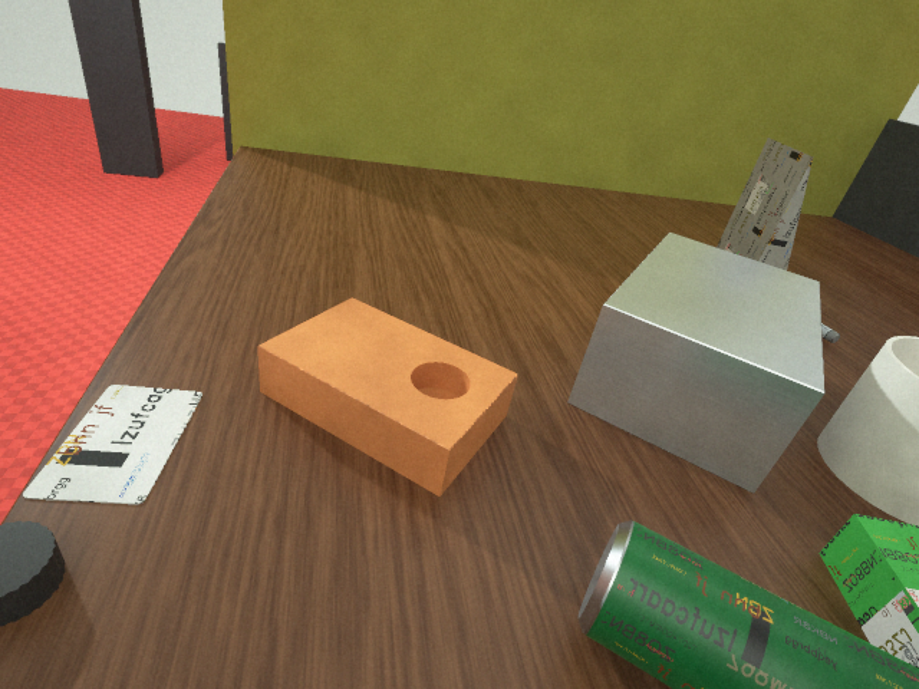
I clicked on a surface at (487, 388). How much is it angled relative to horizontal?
about 0 deg
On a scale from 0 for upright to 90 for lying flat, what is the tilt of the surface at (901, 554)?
about 90 deg
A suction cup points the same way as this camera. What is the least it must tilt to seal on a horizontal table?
about 57 deg
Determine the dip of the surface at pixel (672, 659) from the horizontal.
about 77 deg
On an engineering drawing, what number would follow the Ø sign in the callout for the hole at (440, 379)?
about 4 cm
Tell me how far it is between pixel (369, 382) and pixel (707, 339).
about 20 cm
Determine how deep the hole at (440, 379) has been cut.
about 2 cm
